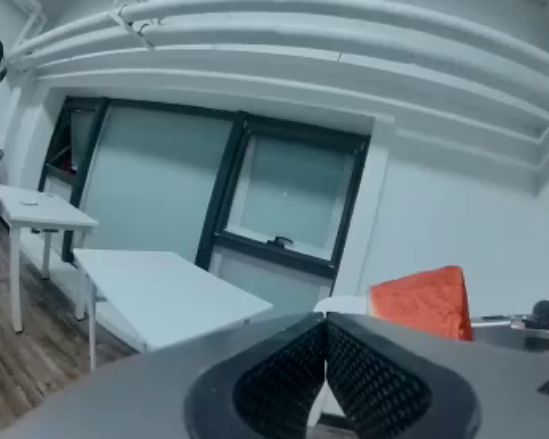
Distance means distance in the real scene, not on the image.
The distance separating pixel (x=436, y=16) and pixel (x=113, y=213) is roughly 258 cm.
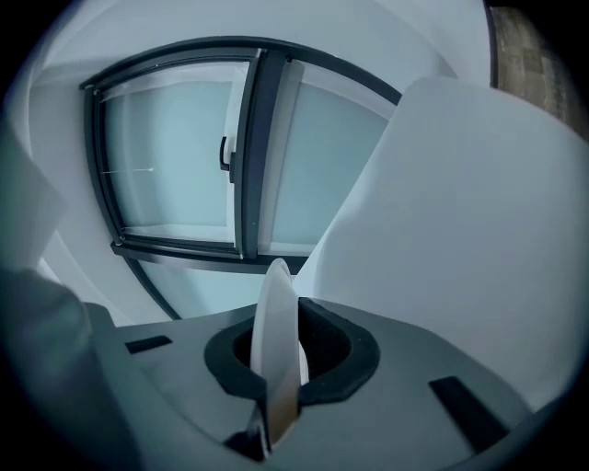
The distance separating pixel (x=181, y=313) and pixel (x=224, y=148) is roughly 163 cm.
